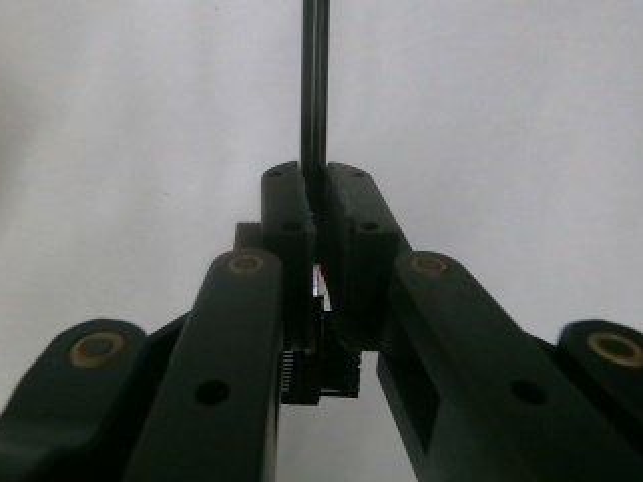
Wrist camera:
Determine the distance from the spot at pixel (328, 376) to the white table at (513, 111). Measure in cm. Format: JSON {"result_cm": 14.0}
how far is the spot at pixel (583, 129) from the spot at pixel (296, 372) in real life
Measure in cm. Format: JSON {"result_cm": 16.5}
Find the difference in distance from the camera, the spot at pixel (29, 199) versus the spot at pixel (394, 264). Measure in cm. Format: JSON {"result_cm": 6.4}
